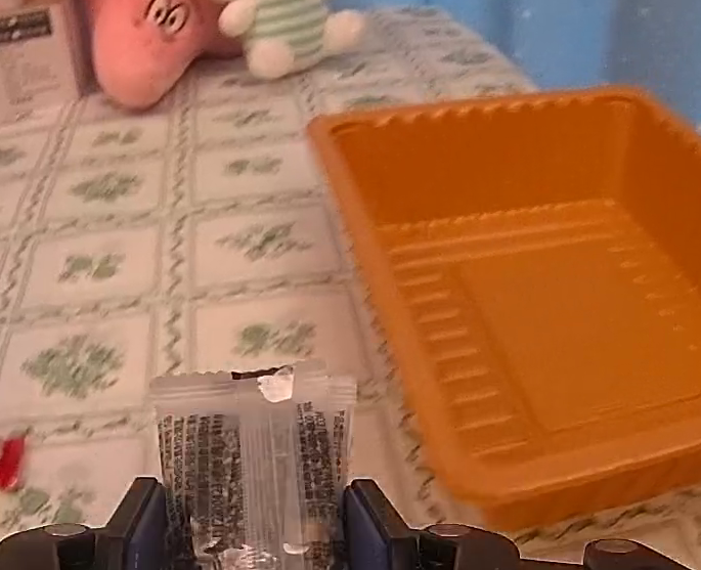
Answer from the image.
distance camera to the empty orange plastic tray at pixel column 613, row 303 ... 37.8 centimetres
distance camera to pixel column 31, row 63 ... 61.6 centimetres
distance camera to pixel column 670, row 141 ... 40.5 centimetres
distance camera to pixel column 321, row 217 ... 45.3 centimetres
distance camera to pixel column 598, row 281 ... 39.3 centimetres
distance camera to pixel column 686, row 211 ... 39.2 centimetres
